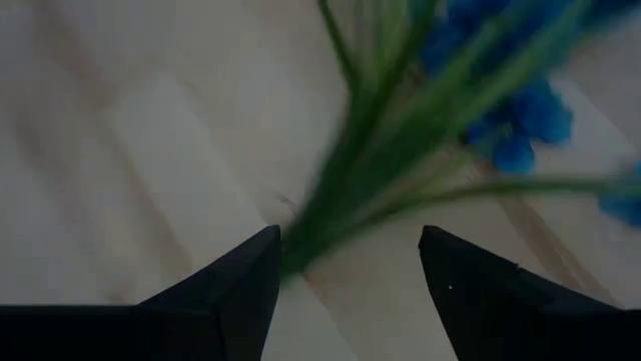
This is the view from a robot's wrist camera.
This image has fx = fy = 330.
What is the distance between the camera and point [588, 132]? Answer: approx. 12.6 cm
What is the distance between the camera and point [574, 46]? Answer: approx. 12.6 cm
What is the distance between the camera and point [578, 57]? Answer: approx. 12.8 cm
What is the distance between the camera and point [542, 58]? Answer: approx. 12.2 cm
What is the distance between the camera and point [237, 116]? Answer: approx. 15.4 cm
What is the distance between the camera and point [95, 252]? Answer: approx. 16.4 cm
